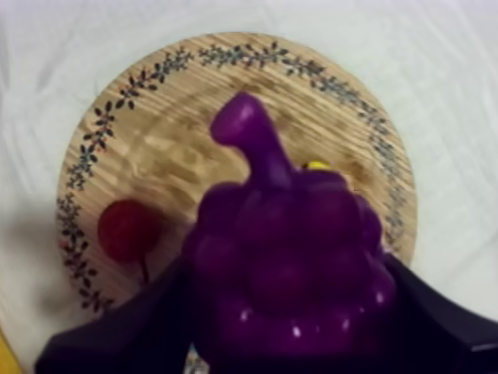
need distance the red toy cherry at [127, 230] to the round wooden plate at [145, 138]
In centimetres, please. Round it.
9 cm
